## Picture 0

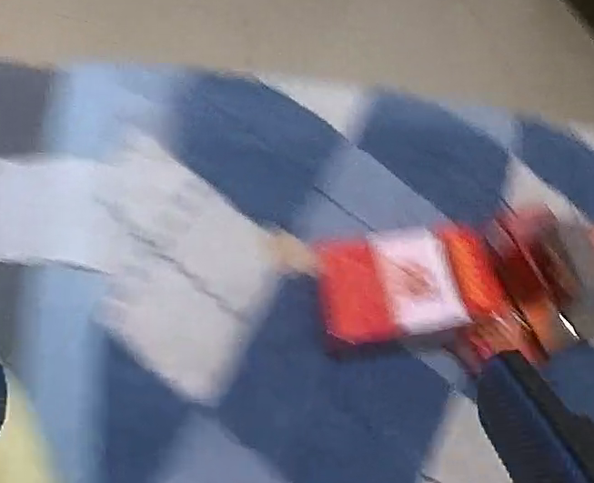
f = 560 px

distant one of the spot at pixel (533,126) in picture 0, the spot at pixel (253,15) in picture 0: the spot at pixel (253,15) in picture 0
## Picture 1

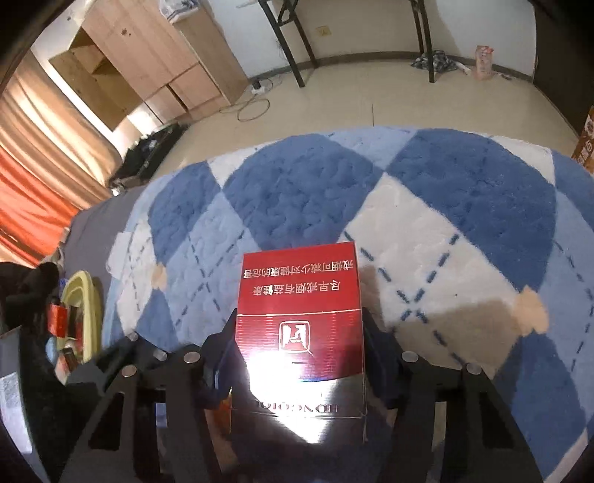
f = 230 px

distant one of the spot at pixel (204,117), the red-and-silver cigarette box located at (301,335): the spot at pixel (204,117)
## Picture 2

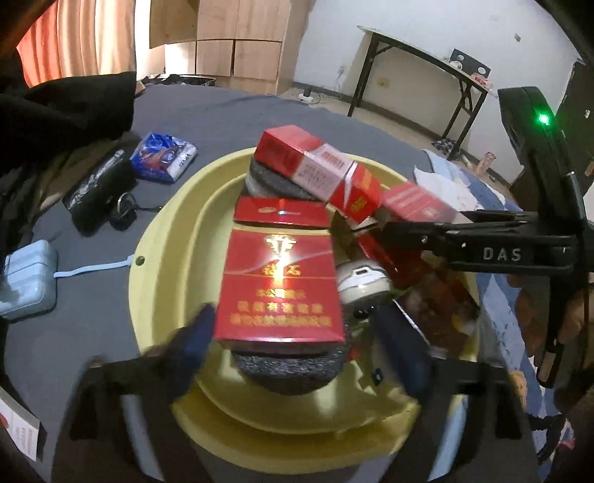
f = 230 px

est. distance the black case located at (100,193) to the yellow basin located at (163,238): 0.10 m
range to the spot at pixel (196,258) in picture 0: 0.30 m
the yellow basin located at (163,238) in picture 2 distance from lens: 0.14 m
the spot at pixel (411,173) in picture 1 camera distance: 0.14 m
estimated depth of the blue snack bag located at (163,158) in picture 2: 0.21 m
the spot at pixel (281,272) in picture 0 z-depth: 0.31 m
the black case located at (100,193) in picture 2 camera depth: 0.15 m
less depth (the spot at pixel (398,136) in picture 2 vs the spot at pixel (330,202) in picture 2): the spot at pixel (330,202) in picture 2
